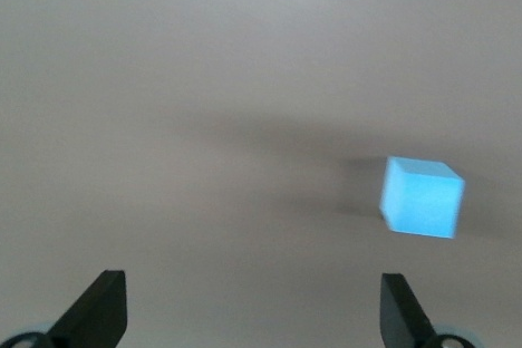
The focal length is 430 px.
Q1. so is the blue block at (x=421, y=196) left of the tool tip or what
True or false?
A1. False

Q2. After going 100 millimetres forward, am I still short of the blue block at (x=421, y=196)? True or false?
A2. True

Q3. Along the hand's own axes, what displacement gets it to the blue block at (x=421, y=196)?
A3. Right by 139 millimetres / down by 33 millimetres / forward by 237 millimetres

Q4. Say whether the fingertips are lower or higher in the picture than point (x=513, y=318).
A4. Higher

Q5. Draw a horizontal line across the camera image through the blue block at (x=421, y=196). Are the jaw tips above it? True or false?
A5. False

